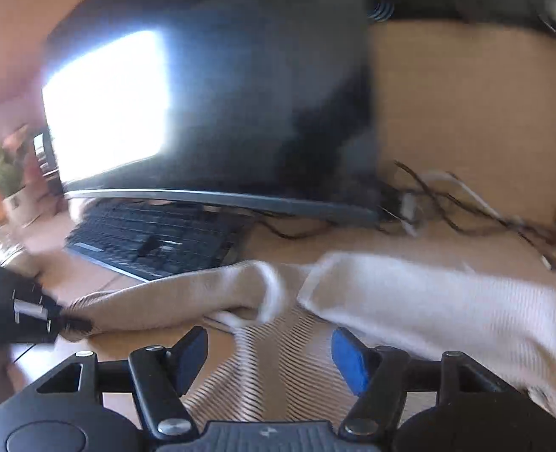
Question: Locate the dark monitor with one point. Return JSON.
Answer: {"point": [201, 97]}

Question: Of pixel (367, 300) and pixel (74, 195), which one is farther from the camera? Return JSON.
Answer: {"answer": "pixel (74, 195)"}

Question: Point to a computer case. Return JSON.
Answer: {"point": null}

